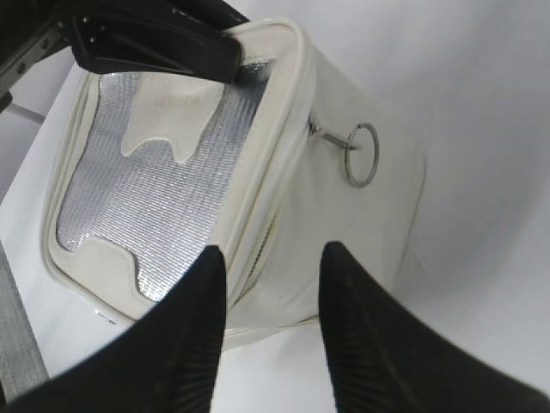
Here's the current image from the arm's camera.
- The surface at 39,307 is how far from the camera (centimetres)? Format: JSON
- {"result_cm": 47.5}
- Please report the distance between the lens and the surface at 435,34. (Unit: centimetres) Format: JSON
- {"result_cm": 24.2}
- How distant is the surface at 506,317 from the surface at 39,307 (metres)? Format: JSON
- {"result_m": 0.472}
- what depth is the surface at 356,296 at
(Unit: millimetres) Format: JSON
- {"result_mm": 88}
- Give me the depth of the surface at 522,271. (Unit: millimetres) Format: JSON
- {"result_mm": 183}
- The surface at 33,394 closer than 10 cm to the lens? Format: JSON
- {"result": true}
